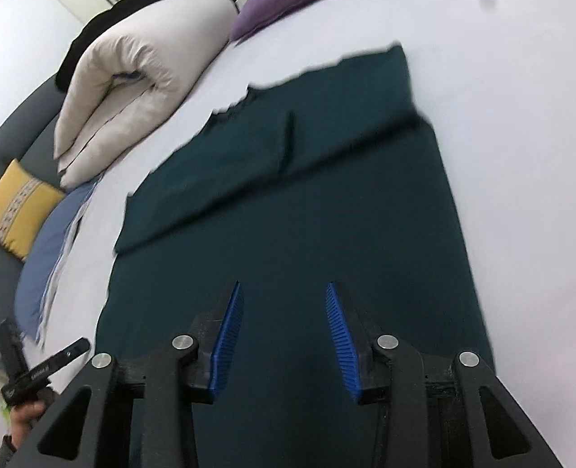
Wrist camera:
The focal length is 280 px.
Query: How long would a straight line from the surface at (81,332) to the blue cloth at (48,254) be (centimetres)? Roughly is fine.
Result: I get 68 cm.
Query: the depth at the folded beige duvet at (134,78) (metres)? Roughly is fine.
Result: Looks like 0.73 m.
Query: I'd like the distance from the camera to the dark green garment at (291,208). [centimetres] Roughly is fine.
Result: Estimated at 26 cm.
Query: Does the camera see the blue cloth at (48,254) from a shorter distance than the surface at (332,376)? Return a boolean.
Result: False
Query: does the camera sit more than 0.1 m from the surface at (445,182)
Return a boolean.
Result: True
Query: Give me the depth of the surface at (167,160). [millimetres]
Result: That's 492 mm.
